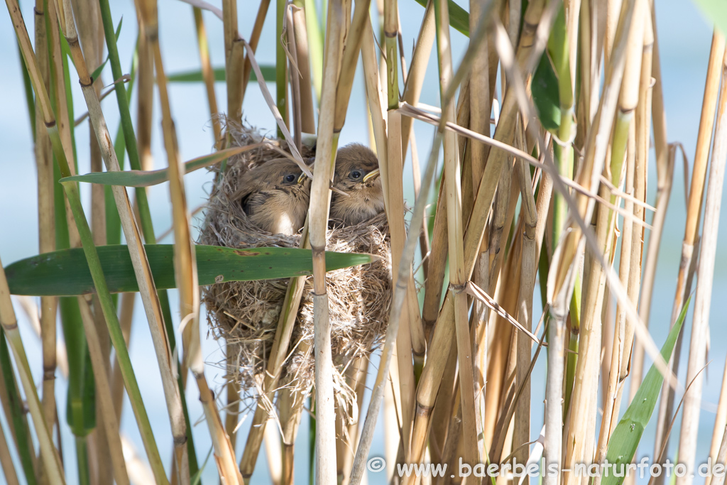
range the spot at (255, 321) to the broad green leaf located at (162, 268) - 3.4in
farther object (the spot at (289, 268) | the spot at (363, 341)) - The spot at (363, 341)
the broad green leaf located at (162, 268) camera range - 13.5in
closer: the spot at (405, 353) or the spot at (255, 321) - The spot at (405, 353)
